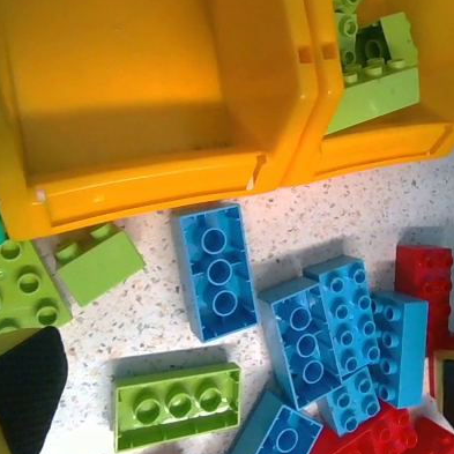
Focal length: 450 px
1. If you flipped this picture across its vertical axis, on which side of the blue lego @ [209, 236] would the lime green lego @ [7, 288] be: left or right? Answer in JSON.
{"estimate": "right"}
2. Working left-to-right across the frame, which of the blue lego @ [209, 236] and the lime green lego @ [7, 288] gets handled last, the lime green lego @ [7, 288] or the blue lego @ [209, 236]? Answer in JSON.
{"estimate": "the blue lego"}
